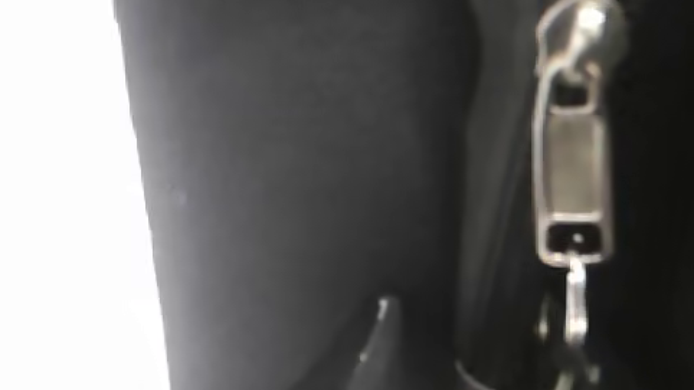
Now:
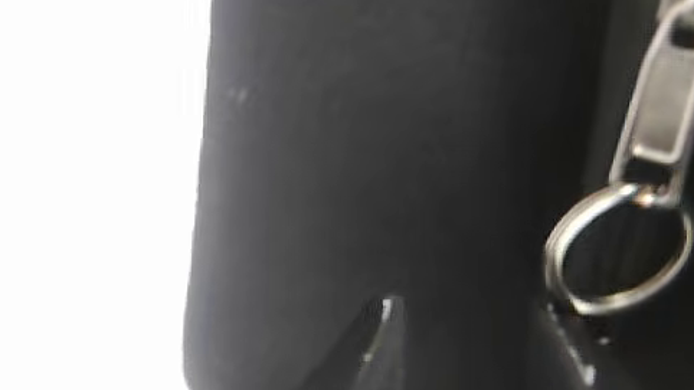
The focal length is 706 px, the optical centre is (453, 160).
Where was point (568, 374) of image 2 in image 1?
on the gripper
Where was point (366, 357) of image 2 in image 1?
on the gripper
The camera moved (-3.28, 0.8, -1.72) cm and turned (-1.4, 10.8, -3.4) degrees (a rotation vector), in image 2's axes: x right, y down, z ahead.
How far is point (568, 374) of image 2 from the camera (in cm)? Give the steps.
Match in image 1: it moves with the camera, so can't triangulate
Depth by eye ≈ 9.2 cm
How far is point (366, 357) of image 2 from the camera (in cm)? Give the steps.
Match in image 1: it moves with the camera, so can't triangulate
Depth by eye ≈ 9.5 cm
